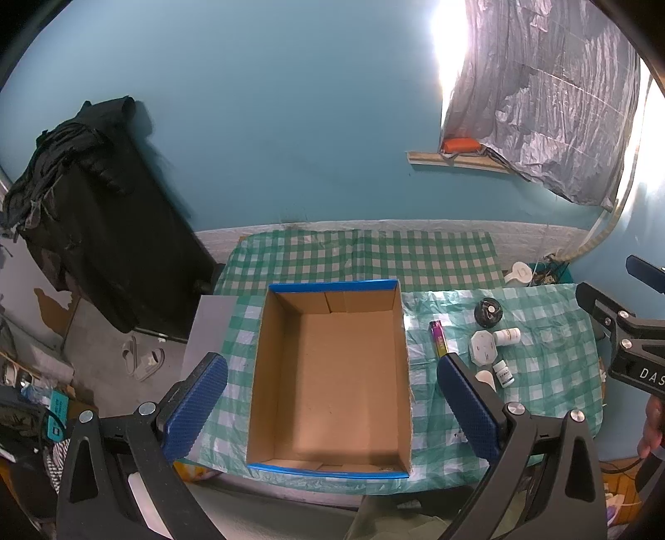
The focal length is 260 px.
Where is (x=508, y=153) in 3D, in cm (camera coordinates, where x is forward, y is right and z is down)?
(65.1, 62.1, -44.3)

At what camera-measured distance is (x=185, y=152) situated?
759 mm

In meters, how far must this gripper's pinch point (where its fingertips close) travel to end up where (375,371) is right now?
0.337

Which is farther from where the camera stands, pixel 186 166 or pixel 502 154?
pixel 186 166

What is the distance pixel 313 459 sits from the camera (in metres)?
0.357

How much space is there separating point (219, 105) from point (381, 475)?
975 millimetres

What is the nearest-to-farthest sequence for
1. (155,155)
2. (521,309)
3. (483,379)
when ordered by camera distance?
1. (483,379)
2. (521,309)
3. (155,155)

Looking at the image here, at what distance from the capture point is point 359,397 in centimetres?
41.0

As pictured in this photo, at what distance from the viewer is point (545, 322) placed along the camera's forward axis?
413 millimetres

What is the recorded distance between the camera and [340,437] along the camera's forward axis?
0.374 meters

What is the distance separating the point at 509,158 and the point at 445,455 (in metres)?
0.904

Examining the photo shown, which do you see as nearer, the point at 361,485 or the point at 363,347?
the point at 361,485

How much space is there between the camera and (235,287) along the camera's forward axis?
3.264 feet

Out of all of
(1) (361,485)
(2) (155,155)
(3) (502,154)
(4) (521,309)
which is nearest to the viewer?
(1) (361,485)

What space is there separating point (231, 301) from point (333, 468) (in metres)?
0.412

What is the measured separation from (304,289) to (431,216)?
0.741 m

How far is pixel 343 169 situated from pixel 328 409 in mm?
737

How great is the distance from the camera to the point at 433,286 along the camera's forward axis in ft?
2.912

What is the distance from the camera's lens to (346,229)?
1.045 m

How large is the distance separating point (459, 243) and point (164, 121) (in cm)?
124.2

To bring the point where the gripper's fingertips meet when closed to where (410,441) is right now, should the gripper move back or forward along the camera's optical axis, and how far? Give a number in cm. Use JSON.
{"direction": "forward", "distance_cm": 13.9}

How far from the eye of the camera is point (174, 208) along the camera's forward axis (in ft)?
3.313

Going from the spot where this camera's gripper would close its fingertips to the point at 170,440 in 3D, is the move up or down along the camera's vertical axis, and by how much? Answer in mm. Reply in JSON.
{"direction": "down", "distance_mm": 18}

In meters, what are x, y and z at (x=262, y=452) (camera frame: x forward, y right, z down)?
(0.327, -0.108, 0.274)

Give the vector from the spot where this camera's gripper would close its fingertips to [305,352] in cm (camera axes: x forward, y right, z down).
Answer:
(33.9, -4.8, 10.3)

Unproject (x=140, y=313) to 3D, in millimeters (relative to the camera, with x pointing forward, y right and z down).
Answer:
(874, -827, 148)

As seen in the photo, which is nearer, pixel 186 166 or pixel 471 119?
pixel 471 119
